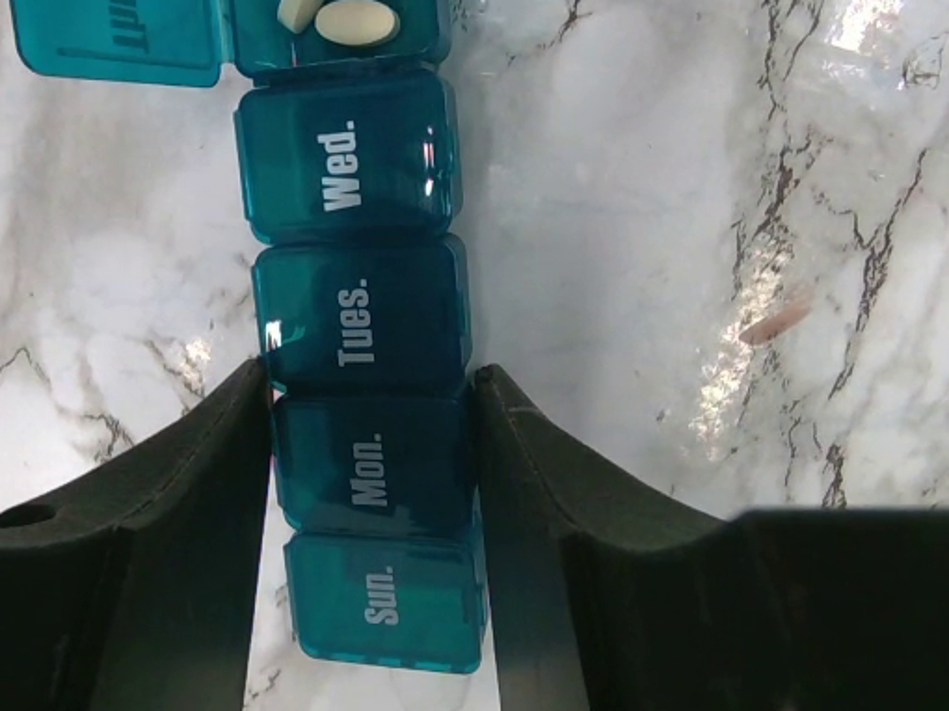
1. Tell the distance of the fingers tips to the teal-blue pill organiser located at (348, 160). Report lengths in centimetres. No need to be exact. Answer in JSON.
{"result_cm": 5}
